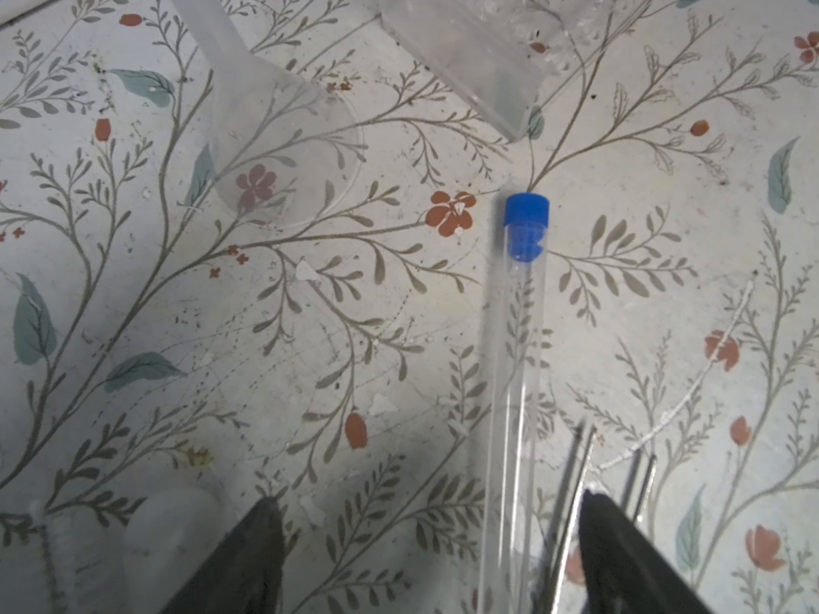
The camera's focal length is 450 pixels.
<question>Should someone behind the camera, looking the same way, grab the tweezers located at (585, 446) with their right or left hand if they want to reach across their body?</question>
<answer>left</answer>
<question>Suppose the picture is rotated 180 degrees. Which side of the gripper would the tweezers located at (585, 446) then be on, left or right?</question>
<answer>left</answer>
